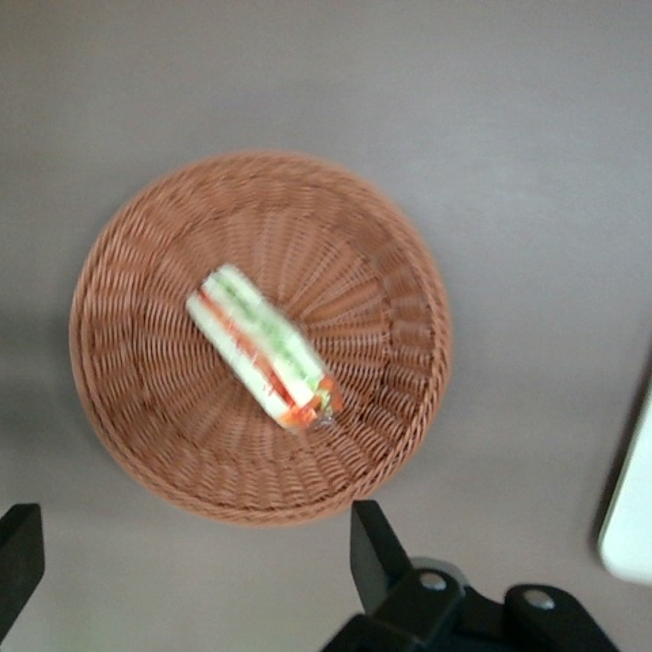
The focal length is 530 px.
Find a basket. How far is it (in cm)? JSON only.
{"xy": [326, 247], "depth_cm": 43.1}
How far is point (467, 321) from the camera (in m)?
0.45
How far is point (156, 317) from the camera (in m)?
0.44
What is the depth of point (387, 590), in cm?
11.2
